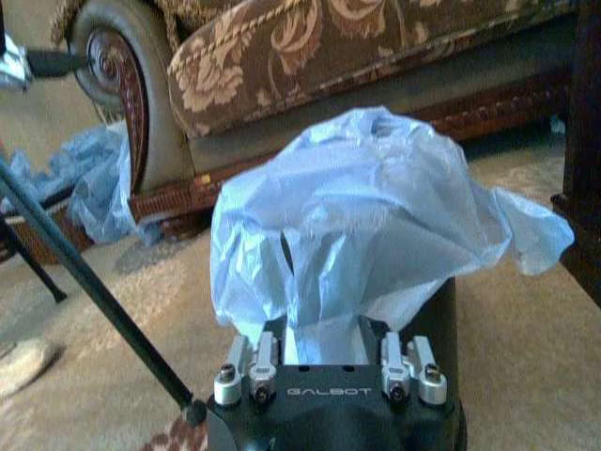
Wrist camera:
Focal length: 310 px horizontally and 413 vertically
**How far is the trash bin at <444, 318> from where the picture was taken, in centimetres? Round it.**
Estimated at 29 centimetres.

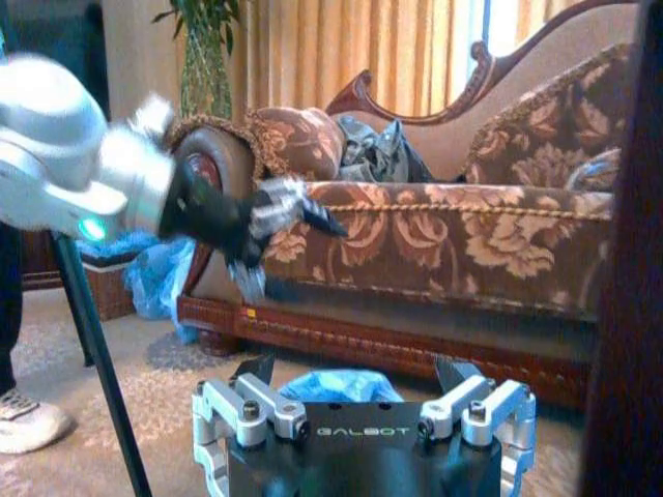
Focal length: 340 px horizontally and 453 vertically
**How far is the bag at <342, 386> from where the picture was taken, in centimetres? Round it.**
Estimated at 48 centimetres.

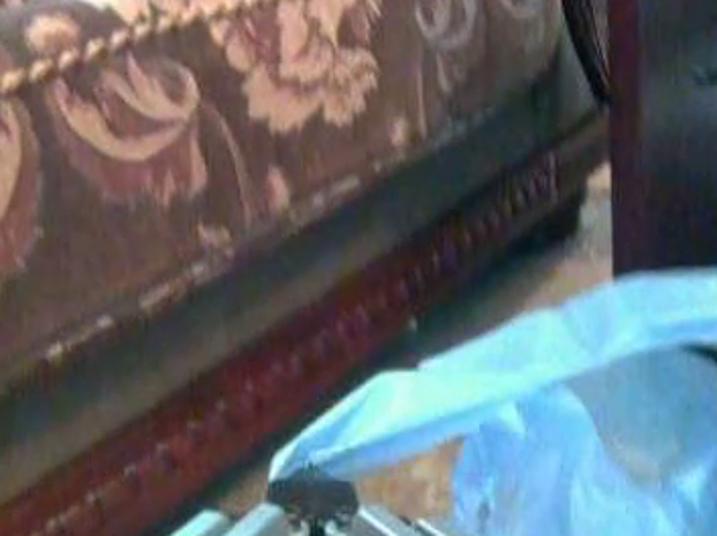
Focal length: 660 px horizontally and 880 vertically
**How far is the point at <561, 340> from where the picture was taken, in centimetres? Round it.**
Estimated at 26 centimetres.

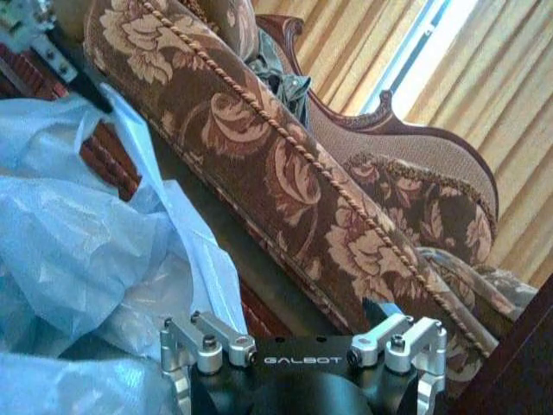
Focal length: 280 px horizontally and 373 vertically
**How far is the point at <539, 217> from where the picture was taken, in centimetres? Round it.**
Estimated at 207 centimetres.

